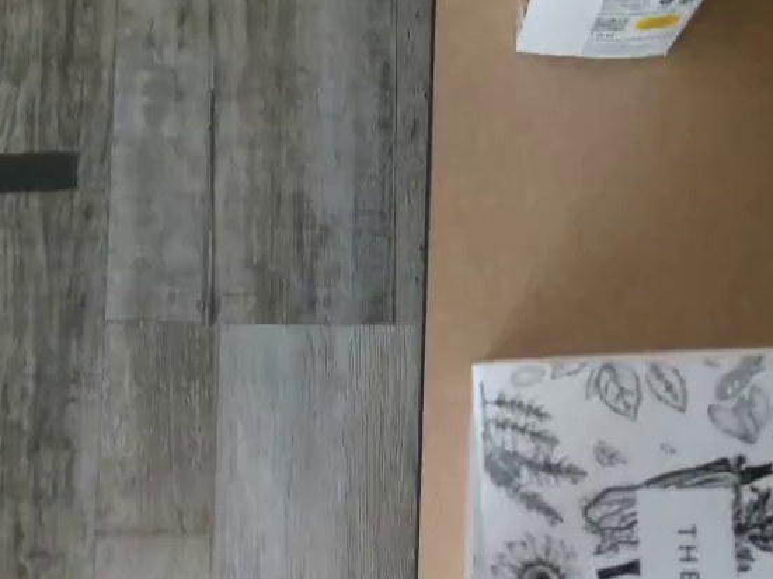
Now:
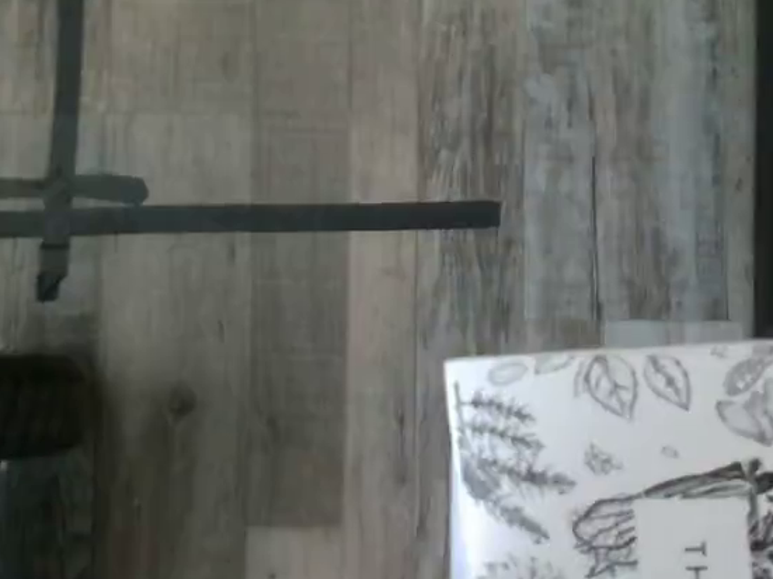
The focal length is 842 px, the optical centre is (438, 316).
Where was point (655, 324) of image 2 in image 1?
[293, 329]
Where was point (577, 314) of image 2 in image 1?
[182, 314]
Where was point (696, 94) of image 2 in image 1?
[358, 3]
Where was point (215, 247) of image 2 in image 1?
out of view
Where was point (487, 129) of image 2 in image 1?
[64, 51]
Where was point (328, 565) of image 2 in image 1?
out of view
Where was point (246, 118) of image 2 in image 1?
out of view
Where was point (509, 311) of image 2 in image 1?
[86, 309]
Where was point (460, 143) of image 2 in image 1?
[27, 72]
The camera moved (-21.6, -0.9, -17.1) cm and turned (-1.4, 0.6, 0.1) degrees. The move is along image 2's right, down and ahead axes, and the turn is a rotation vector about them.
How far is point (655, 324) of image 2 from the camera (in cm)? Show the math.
Same point in image 1: (293, 329)
Lens distortion: small
Corrected for the turn = (293, 329) rotated by (1.4, -0.6, -0.1) degrees = (284, 309)
Parallax in x = 284 - 655 = -371 px
Pixels from centre = 284 - 438 = -154 px
Depth = (focal length * move right - pixels from centre * move ahead) / parallax = (842 * (-21.6) - (-154) * (-17.1)) / (-371) = (-18187.2 - 2633.4) / (-371) = -20820.6 / (-371) = 56.1 cm
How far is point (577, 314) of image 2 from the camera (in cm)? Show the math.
Same point in image 1: (182, 314)
Lens distortion: small
Corrected for the turn = (182, 314) rotated by (1.4, -0.6, -0.1) degrees = (172, 294)
Parallax in x = 172 - 577 = -405 px
Pixels from centre = 172 - 438 = -266 px
Depth = (focal length * move right - pixels from centre * move ahead) / parallax = (842 * (-21.6) - (-266) * (-17.1)) / (-405) = (-18187.2 - 4548.6) / (-405) = -22735.8 / (-405) = 56.1 cm
